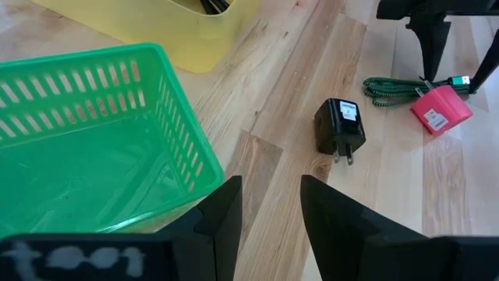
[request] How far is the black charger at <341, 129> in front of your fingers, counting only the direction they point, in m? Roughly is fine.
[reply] ~0.10 metres
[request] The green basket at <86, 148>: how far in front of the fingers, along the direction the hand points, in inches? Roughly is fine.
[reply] ~3 inches
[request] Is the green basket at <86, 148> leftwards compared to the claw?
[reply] yes
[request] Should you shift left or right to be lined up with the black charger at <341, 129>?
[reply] right
